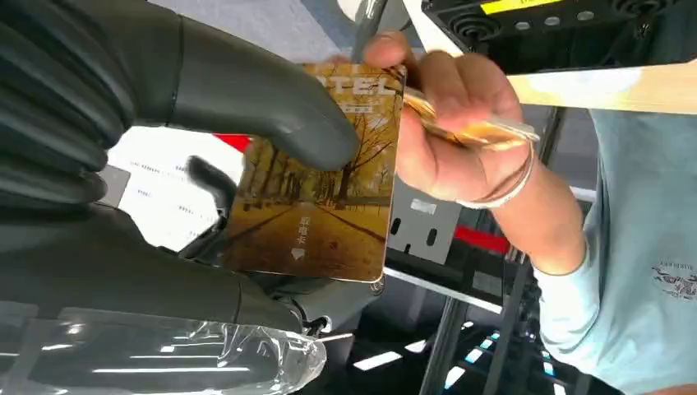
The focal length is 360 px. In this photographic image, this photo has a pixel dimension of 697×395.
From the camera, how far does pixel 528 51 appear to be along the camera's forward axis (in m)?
0.303

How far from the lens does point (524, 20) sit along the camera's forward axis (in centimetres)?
25.9

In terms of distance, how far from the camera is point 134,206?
4.058 meters

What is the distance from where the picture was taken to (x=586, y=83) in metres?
0.396
